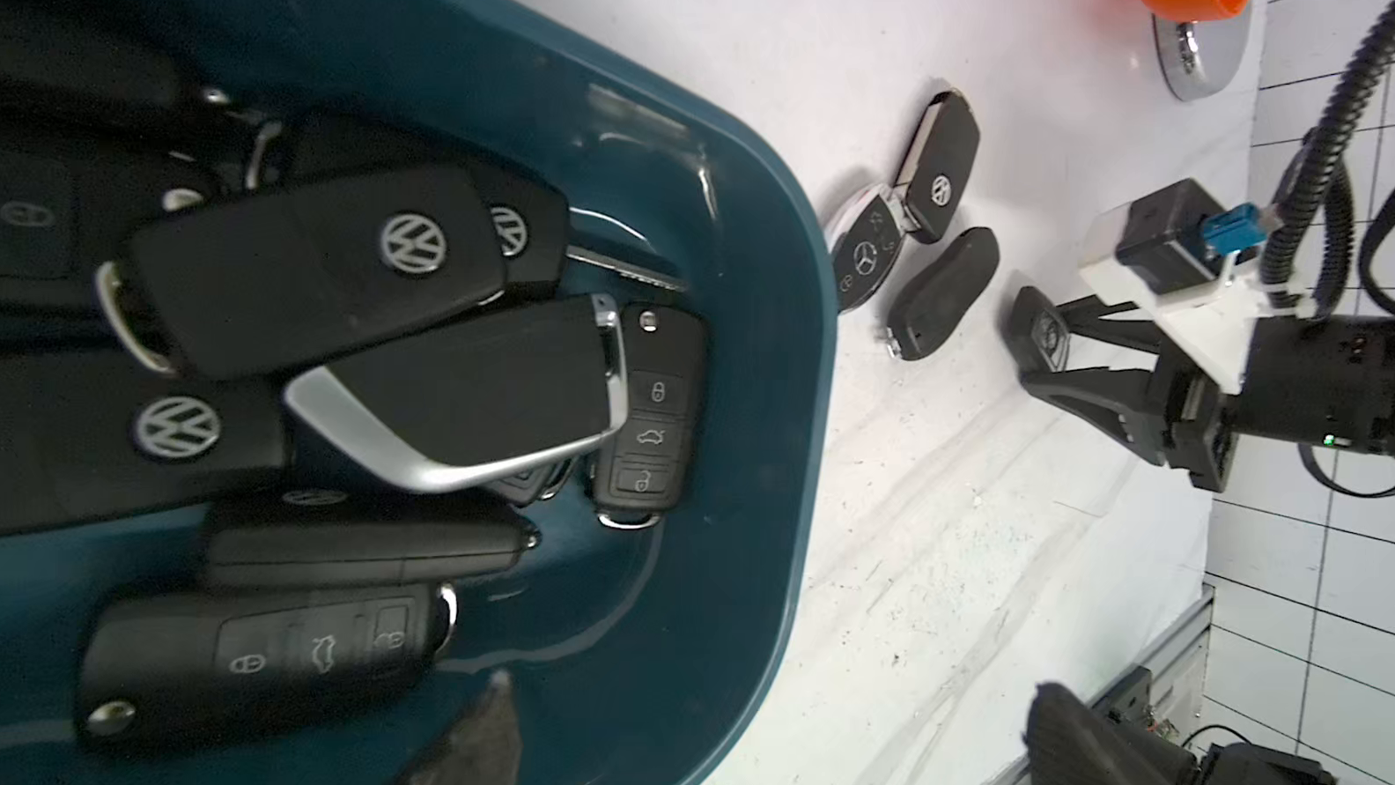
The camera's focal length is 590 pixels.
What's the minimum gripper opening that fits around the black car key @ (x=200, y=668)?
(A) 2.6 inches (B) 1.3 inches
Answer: (B) 1.3 inches
